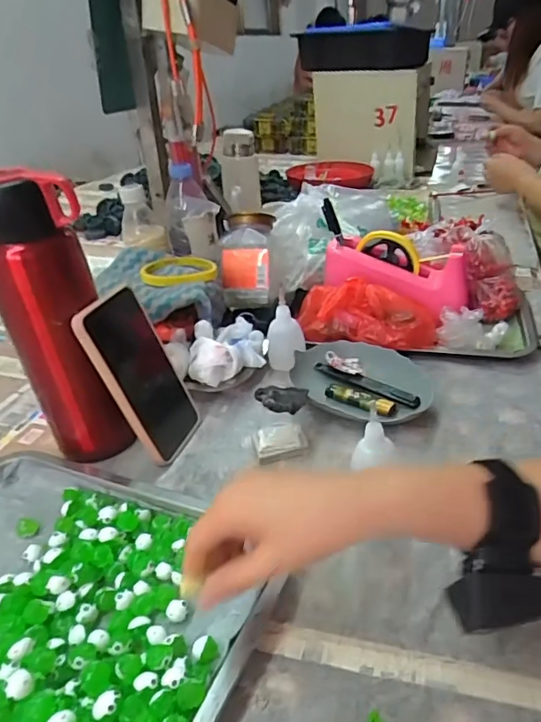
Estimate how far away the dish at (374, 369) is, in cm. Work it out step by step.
Opposite edges: (294, 365), (433, 400)
Physical span ≈ 16.3 cm
Span in pixels = √((433 − 294)² + (400 − 365)²) = 143 px
Focal length ≈ 510 px
Distance = focal length × physical span ÷ span in pixels = 510 × 16.3 ÷ 143 = 58.1 cm
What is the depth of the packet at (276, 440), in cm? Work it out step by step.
Opposite edges: (254, 449), (304, 433)
Physical span ≈ 5.3 cm
Span in pixels = √((304 − 254)² + (449 − 433)²) = 52 px
Distance = focal length × physical span ÷ span in pixels = 510 × 5.3 ÷ 52 = 52.0 cm
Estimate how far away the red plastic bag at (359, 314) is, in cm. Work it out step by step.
Opposite edges: (300, 309), (439, 320)
Physical span ≈ 17.5 cm
Span in pixels = √((439 − 300)² + (320 − 309)²) = 139 px
Distance = focal length × physical span ÷ span in pixels = 510 × 17.5 ÷ 139 = 64.2 cm
